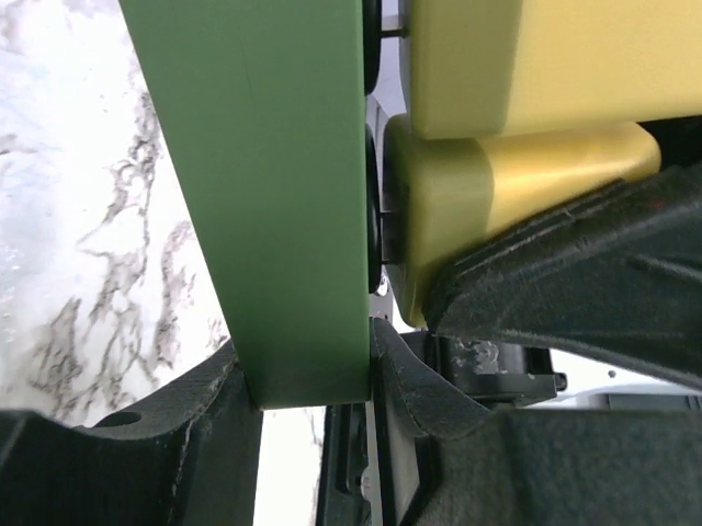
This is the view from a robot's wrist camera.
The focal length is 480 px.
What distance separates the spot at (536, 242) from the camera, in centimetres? 7.9 cm
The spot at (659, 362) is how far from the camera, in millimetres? 98 mm
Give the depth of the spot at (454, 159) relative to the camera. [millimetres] 79 mm
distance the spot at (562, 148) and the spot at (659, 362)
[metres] 0.052 m
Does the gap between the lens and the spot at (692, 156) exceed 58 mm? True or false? true
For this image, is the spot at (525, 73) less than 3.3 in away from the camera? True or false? true
